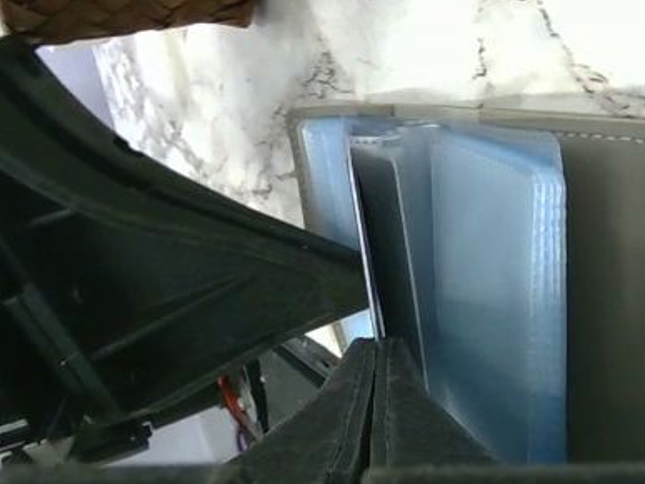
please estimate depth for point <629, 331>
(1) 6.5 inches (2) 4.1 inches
2
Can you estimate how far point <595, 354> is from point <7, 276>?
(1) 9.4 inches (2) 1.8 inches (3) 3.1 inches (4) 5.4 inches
4
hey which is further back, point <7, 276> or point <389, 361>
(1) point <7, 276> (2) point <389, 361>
1
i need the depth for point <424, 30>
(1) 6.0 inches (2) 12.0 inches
1
